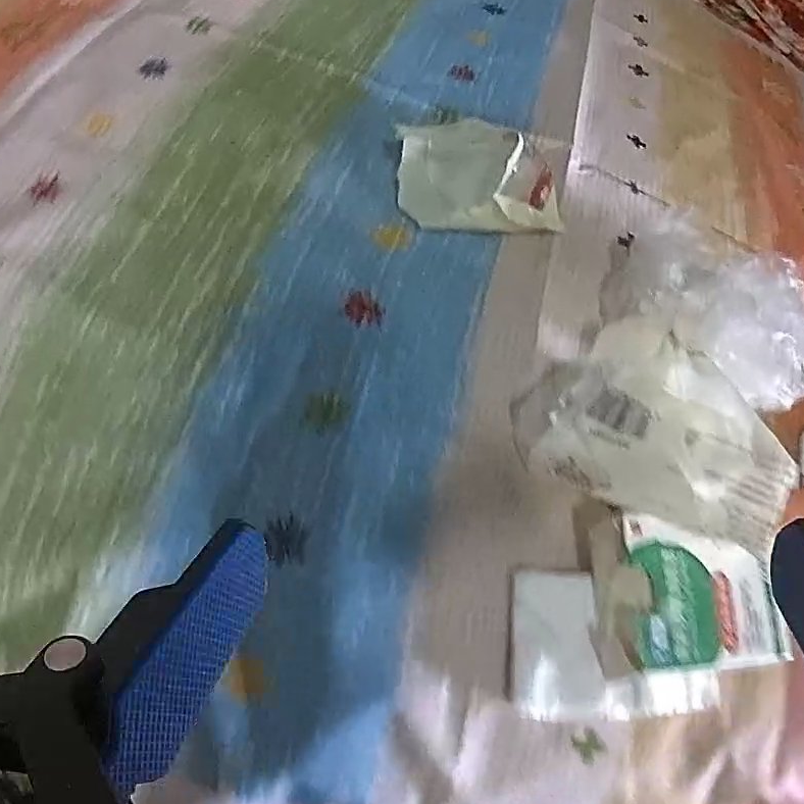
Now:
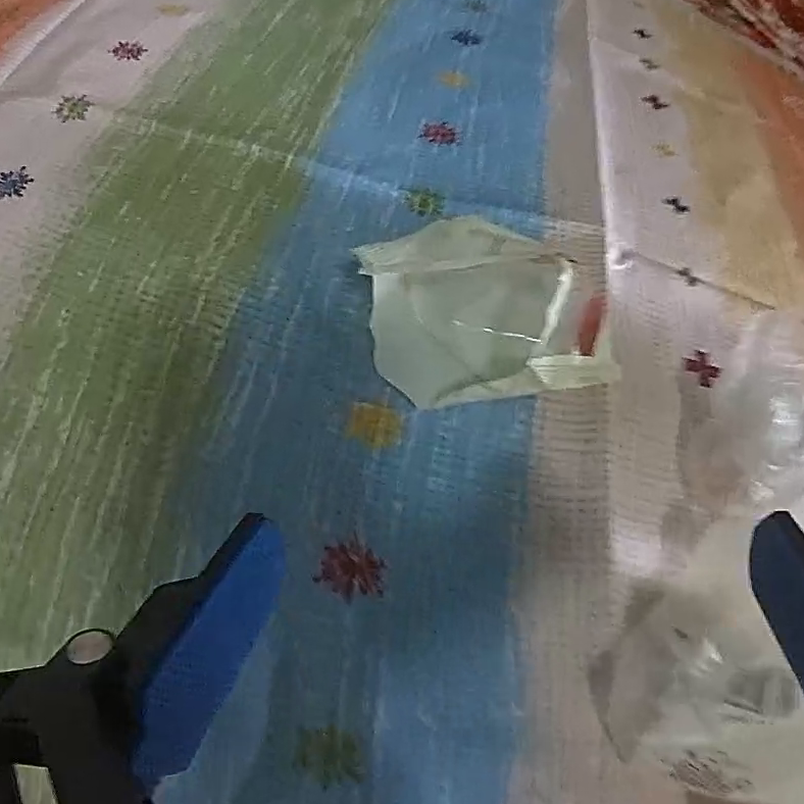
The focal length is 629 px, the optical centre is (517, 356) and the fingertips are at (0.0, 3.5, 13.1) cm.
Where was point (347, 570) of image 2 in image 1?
[360, 308]
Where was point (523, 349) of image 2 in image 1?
[492, 191]
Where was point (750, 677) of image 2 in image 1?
[612, 400]
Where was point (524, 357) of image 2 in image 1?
[492, 194]
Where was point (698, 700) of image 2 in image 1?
[576, 413]
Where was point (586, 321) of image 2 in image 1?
[538, 183]
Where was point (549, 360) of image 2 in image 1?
[508, 200]
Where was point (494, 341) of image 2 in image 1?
[478, 193]
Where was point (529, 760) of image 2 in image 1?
[458, 444]
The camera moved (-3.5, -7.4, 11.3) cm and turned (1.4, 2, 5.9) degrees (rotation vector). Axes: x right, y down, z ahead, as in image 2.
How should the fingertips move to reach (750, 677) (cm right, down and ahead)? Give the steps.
Same point in image 1: (612, 400)
Lens distortion: too large to triangulate
Depth by eye ≈ 16.1 cm
Right of the camera ≈ 7.0 cm
Down from the camera ≈ 9.6 cm
From the fingertips = (right, down, depth) − fingertips = (7.0, 9.6, 16.1) − (0.0, 3.5, 13.1) = (7.0, 6.1, 3.0) cm
Between the fingers? no
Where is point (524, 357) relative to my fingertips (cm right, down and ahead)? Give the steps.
Same point in image 1: (492, 194)
Lens distortion: small
Without the rotation = (492, 194) rotated by (-1.4, -2, -5.9) degrees = (455, 214)
Disparity in y = 214 − 357 = -143 px
Pixels from centre = 214 − 356 = -142 px
Depth = (focal length × move down − pixels from centre × move ahead) ÷ disparity = (629 × (-7.4) − (-142) × 11.3) ÷ (-143) = (-4654.6 − (-1604.6)) ÷ (-143) = -3050 ÷ (-143) = 21.3 cm
Right of the camera = (x − centre x) × depth ÷ focal length = (524 − 517) × 21.3 ÷ 629 = 0.2 cm
Down from the camera = (y − centre y) × depth ÷ focal length = (357 − 356) × 21.3 ÷ 629 = 0.0 cm
From the fingertips = (right, down, depth) − fingertips = (0.2, 0.0, 21.3) − (0.0, 3.5, 13.1) = (0.2, -3.5, 8.2) cm
Between the fingers? no
